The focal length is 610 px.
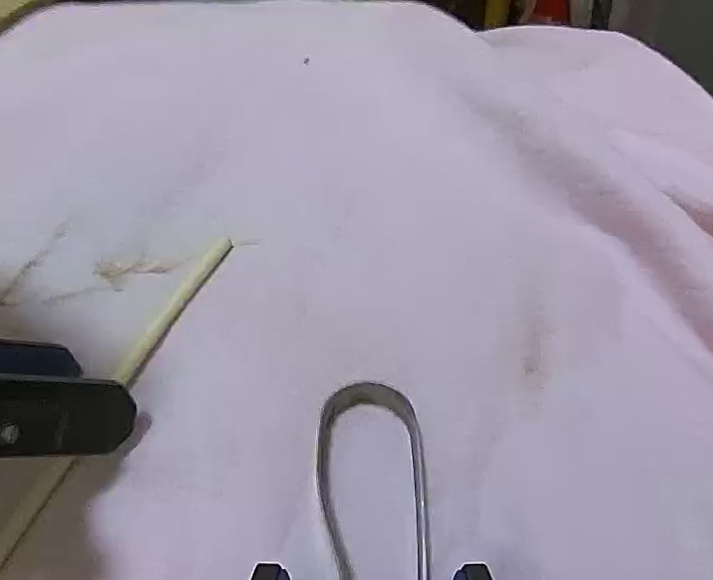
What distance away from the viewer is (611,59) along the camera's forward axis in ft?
0.833

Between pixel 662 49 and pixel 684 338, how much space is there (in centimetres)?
91.1

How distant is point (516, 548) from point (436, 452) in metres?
0.030

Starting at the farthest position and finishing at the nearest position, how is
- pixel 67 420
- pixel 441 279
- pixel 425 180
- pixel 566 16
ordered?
pixel 566 16 > pixel 425 180 > pixel 441 279 > pixel 67 420

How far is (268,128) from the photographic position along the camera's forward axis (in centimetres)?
24.0

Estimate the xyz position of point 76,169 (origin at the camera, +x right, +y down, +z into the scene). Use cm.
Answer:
(-11.6, -5.5, 23.5)

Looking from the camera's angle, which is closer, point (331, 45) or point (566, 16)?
point (331, 45)

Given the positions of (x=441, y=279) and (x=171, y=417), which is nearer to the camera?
(x=171, y=417)

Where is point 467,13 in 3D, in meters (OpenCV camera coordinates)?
(0.254, -0.669, 1.337)

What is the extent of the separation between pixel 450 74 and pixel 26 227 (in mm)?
184

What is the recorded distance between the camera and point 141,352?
0.168 m

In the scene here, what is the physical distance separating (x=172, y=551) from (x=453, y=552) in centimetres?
6.4

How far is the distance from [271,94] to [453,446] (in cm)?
18.2

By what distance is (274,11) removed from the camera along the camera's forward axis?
12.89 inches

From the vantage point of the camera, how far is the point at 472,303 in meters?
0.171

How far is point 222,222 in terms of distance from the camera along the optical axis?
204 millimetres

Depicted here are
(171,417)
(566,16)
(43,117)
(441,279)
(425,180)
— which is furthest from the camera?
(566,16)

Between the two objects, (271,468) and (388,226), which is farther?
(388,226)

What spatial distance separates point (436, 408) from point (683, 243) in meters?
0.097

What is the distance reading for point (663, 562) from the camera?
115 mm

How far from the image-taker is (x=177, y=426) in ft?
0.495

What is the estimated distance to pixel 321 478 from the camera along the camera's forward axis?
0.138 metres

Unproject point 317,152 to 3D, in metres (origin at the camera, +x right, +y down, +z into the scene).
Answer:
(-0.014, -0.052, 0.226)
